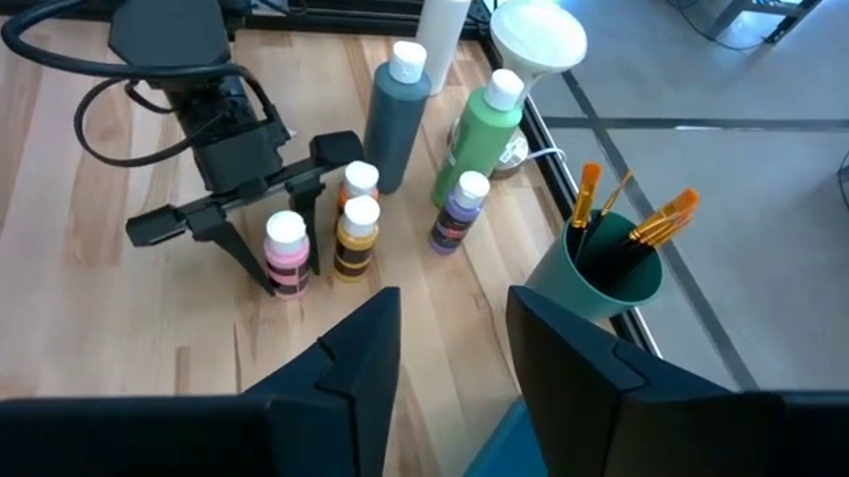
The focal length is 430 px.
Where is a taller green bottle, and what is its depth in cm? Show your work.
Position in the image: (491, 118)
Opposite edges: (458, 130), (502, 152)
Span in pixels = sqrt((502 - 458)^2 + (152 - 130)^2) = 49 px
Physical span ≈ 4.5 cm
Distance = focal length * physical span / span in pixels = 430 * 4.5 / 49 = 39.5 cm
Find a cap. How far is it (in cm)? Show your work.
Position in the image: (407, 52)
Opposite edges: (402, 82), (412, 42)
Span in pixels = sqrt((412 - 402)^2 + (82 - 42)^2) = 41 px
Physical span ≈ 3.2 cm
Distance = focal length * physical span / span in pixels = 430 * 3.2 / 41 = 33.6 cm
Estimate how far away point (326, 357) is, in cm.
6.9
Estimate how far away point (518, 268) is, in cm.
45.6
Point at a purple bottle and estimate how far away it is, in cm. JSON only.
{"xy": [464, 204], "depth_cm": 37.9}
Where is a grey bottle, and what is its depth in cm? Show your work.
Position in the image: (402, 84)
Opposite edges: (369, 113), (419, 121)
Span in pixels = sqrt((419 - 369)^2 + (121 - 113)^2) = 51 px
Physical span ≈ 4.4 cm
Distance = focal length * physical span / span in pixels = 430 * 4.4 / 51 = 37.1 cm
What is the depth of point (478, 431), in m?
0.360
